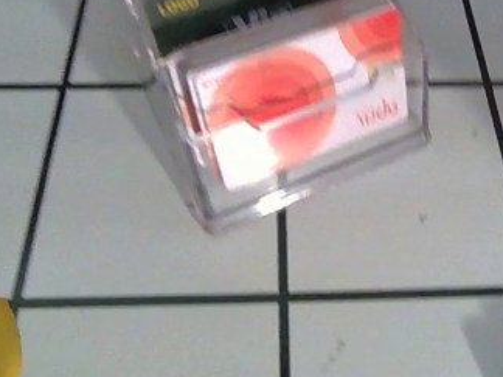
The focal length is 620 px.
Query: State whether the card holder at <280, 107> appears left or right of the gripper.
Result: Pretty sure it's left.
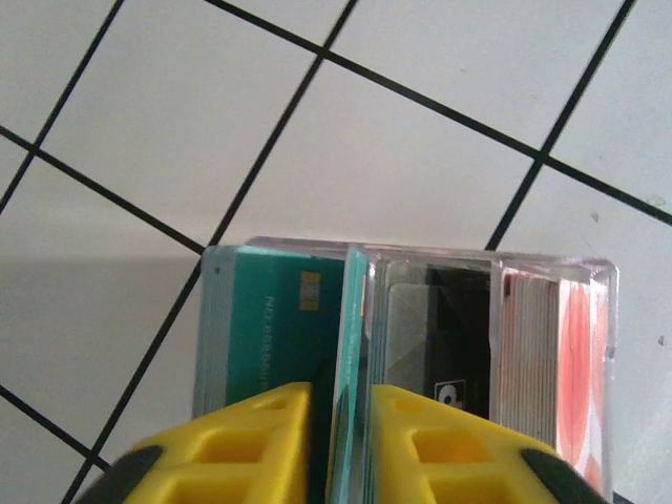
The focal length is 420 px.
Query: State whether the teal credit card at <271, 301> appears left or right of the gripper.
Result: Pretty sure it's left.
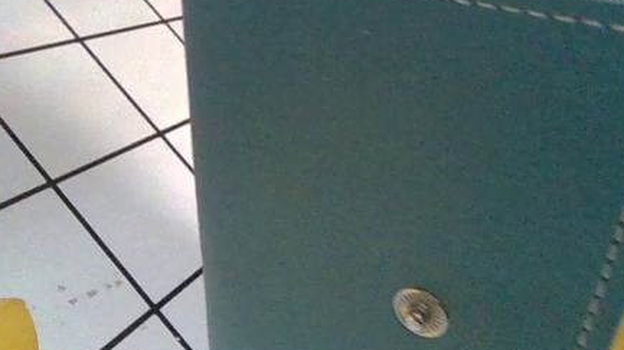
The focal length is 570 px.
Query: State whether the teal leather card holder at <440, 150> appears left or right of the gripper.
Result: Pretty sure it's right.
